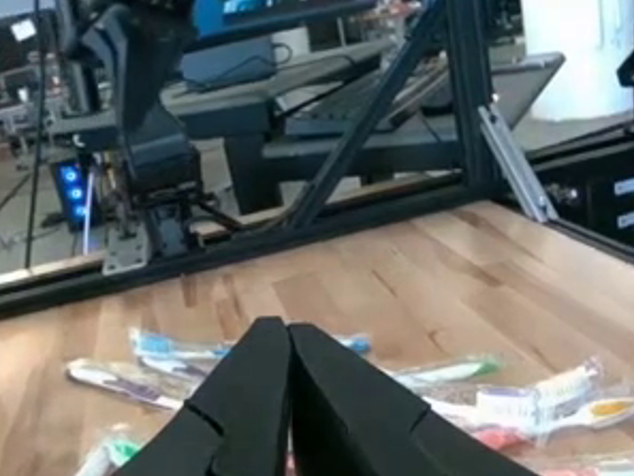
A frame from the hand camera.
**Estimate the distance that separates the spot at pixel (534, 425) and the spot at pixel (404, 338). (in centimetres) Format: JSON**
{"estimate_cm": 14.5}

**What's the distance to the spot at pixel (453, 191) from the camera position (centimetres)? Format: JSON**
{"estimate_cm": 79.3}

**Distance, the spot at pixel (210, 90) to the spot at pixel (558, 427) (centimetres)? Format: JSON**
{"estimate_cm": 98.2}

